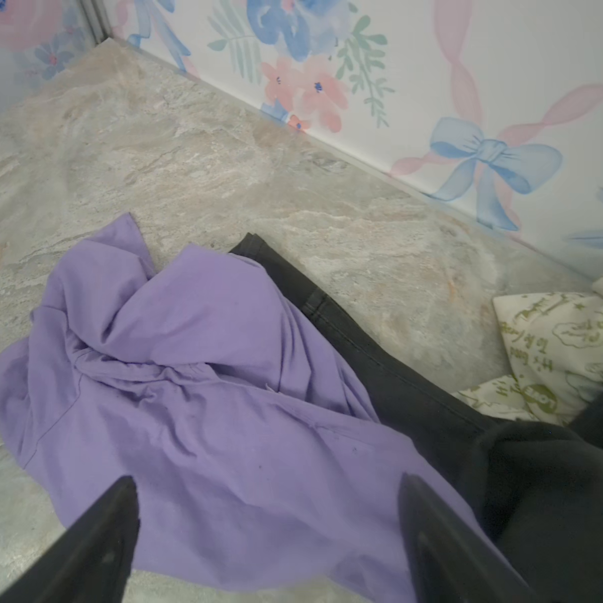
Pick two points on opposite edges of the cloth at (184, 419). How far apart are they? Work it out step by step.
True size ≈ 36.9 cm
Edges: (52, 271), (320, 573)
Size in the image = sqrt((320 - 52)^2 + (573 - 271)^2) = 404 px
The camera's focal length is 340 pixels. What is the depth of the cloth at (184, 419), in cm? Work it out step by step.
Depth = focal length * true size / size in the image = 340 * 36.9 / 404 = 31.1 cm
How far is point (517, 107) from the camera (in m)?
0.367
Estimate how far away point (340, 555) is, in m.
0.261
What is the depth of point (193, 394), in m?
0.340
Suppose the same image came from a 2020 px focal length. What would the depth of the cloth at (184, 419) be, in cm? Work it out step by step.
Depth = focal length * true size / size in the image = 2020 * 36.9 / 404 = 184.5 cm
